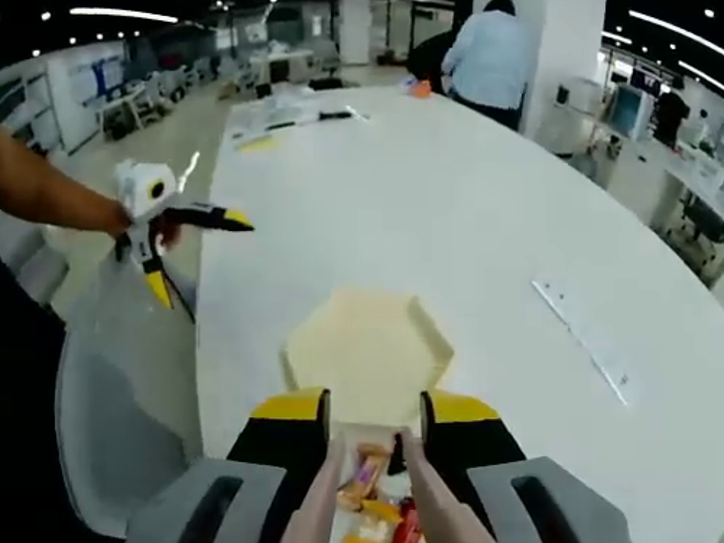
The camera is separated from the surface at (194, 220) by 38.7 cm.
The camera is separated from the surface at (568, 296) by 47.5 cm.
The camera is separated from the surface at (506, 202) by 69.6 cm.
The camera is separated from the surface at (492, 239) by 59.4 cm.
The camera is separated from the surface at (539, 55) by 184.9 cm.
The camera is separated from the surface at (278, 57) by 422.4 cm.
